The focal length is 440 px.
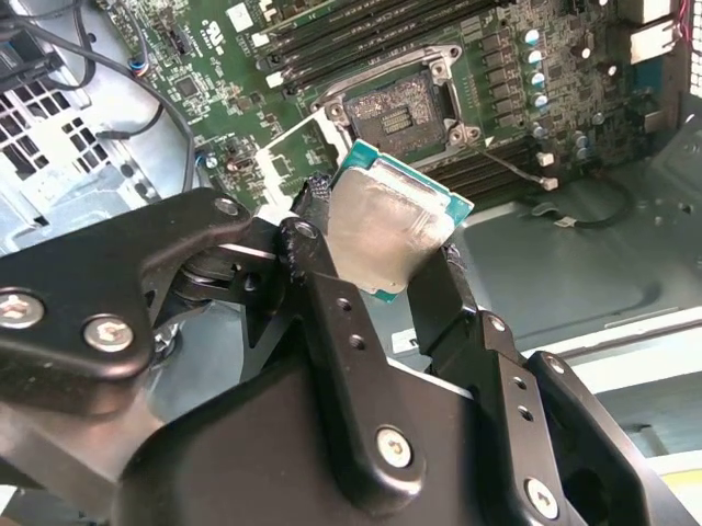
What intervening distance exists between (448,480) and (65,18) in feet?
1.06

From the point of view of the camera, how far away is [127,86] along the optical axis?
11.71 inches

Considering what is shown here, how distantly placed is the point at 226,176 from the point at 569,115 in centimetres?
24.5

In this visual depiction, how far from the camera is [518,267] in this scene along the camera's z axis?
28.2 cm

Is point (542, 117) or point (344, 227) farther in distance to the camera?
point (542, 117)

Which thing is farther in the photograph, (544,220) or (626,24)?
(544,220)

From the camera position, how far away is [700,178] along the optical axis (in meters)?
0.23

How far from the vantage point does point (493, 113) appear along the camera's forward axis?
0.29 metres

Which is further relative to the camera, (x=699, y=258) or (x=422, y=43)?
(x=422, y=43)

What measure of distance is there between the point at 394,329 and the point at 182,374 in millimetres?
165

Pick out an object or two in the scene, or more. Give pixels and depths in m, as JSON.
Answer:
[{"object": "cpu cover", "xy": [290, 153], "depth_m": 0.311}, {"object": "thin locking lever", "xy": [516, 167], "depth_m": 0.313}]

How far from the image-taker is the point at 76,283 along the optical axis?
6.5 centimetres

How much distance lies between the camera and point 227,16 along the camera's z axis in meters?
0.26

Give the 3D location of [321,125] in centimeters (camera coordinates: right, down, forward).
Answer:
(-1.8, -8.9, 28.5)

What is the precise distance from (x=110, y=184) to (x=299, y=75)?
0.435 ft

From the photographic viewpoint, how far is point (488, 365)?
98 millimetres

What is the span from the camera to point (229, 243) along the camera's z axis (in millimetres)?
101

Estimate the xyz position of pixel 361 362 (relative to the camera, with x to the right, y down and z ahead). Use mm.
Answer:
(2, 17, 74)
